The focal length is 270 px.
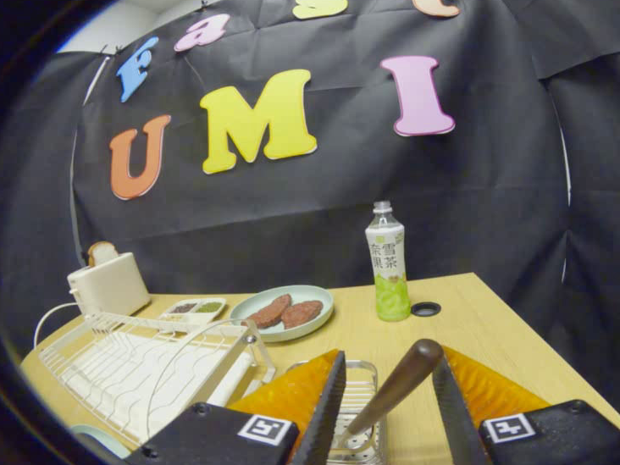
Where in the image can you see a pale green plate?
(256, 301)

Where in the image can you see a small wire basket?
(364, 458)

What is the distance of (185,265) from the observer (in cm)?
83.0

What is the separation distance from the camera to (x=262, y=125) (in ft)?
2.394

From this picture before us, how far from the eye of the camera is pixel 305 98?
27.48 inches

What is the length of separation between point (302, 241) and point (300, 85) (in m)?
0.520

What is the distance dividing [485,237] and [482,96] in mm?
481

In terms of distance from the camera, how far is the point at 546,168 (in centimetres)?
52.9

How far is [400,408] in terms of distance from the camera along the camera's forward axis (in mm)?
207

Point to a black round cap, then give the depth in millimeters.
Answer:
(424, 308), 425 millimeters

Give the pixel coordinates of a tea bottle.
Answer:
[389,268]

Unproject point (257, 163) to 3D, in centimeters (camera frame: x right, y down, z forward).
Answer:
(-15.9, -21.8, 74.5)

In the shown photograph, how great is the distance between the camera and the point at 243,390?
0.281 meters

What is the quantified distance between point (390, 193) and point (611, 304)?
0.703 m

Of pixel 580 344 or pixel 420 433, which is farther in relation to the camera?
pixel 580 344

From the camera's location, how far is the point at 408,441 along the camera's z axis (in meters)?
0.157

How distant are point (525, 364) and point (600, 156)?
2.077 feet

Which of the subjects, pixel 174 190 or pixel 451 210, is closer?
pixel 451 210

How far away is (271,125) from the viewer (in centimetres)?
72.6

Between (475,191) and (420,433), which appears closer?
(420,433)

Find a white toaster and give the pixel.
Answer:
(104, 285)

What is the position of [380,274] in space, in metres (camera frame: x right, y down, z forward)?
(0.107, 0.075, 0.404)

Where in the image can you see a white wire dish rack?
(137, 361)
